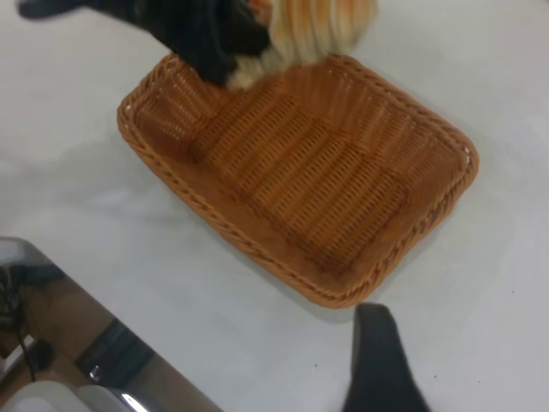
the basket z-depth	54.4 cm.
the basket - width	29.7 cm.
